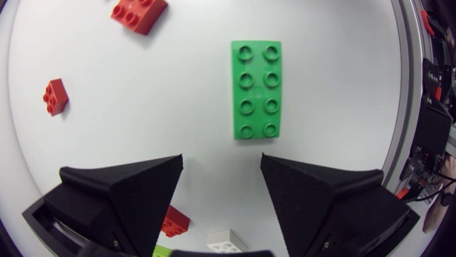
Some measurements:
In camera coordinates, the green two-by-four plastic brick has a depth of 96 millimeters.
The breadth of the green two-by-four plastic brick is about 31 millimeters.
